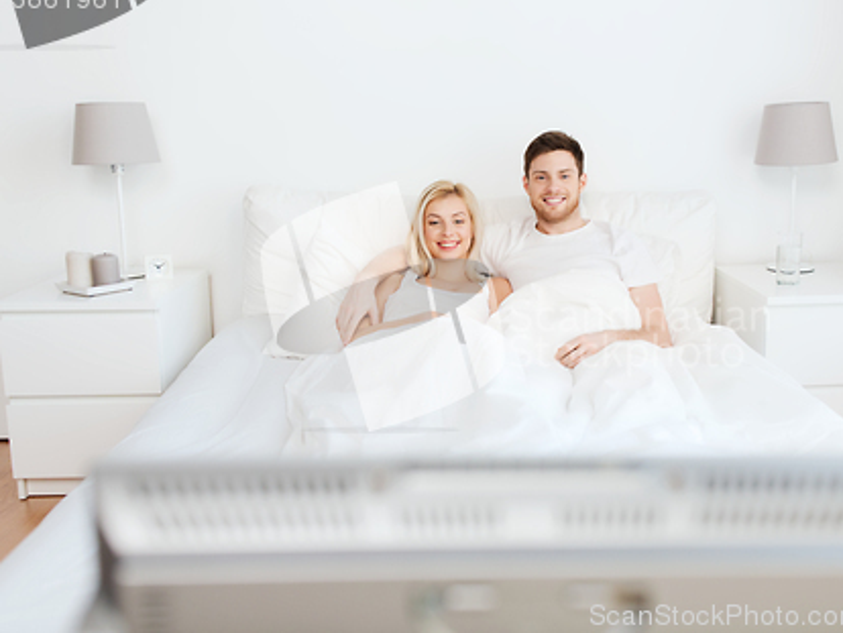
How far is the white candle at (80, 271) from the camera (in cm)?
237.9
